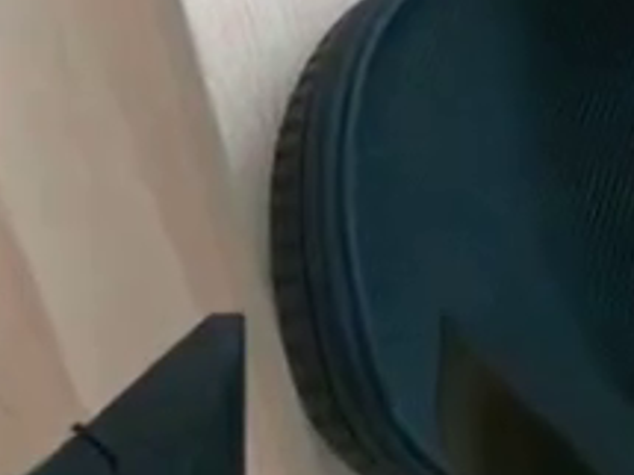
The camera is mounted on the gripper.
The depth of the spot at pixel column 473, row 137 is 15 centimetres.
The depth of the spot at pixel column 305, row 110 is 15 centimetres.
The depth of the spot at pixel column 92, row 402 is 29 centimetres.
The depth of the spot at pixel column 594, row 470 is 7 centimetres.
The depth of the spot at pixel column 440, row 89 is 15 centimetres.
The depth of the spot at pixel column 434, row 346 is 14 centimetres.
